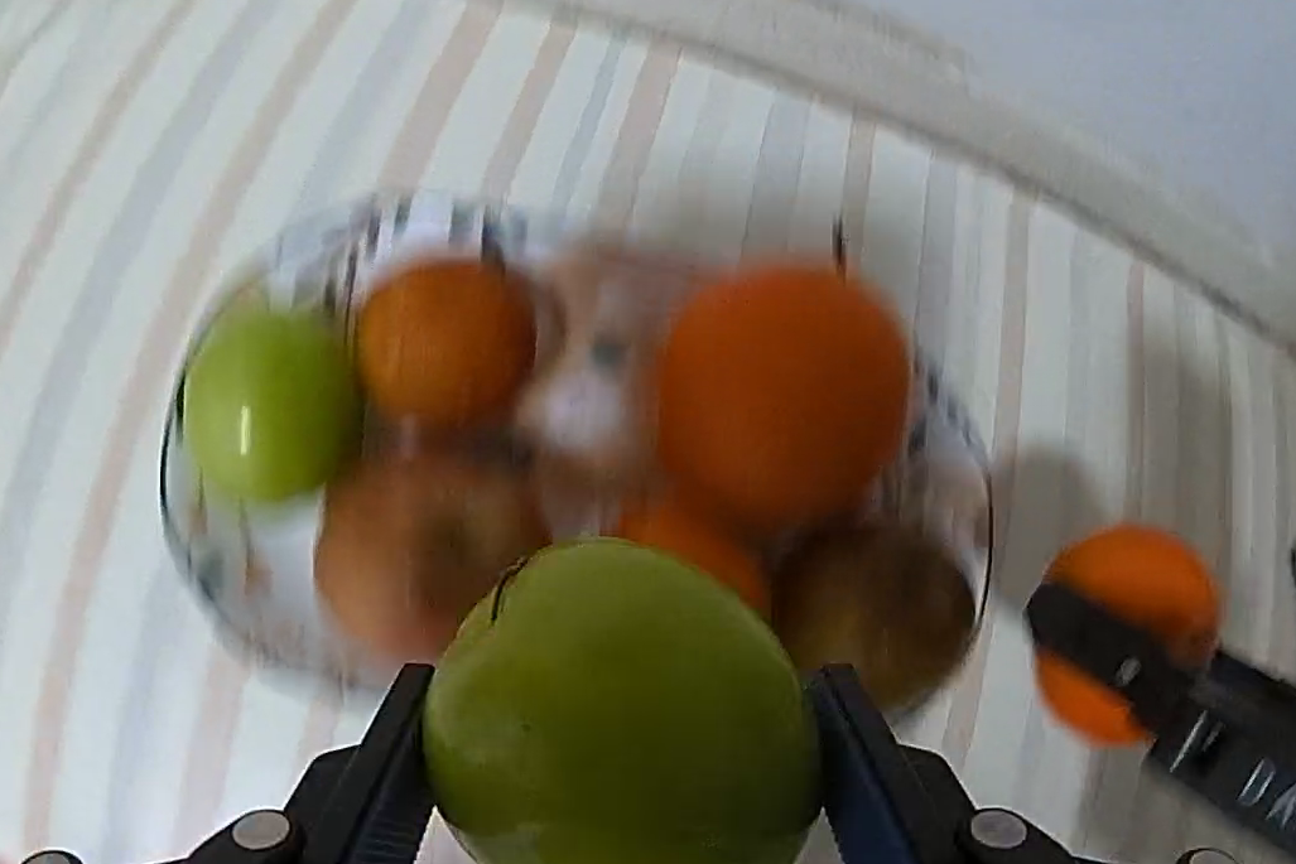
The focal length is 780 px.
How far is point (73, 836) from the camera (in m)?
0.200
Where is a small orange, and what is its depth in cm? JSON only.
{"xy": [443, 341], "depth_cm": 20.0}
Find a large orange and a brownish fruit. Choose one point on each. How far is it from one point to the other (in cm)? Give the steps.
Large orange: at (784, 387), depth ≈ 19.3 cm
Brownish fruit: at (882, 602), depth ≈ 20.0 cm
Offset in the image plane ≈ 6.4 cm
Depth offset = 20.0 - 19.3 = 0.7 cm
Total distance = √(offset in the image plane² + depth offset²) = √(6.4² + 0.7²) = 6.4 cm
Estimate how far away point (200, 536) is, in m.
0.207
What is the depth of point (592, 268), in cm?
24.6
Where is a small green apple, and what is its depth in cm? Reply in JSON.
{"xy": [265, 420], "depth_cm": 18.5}
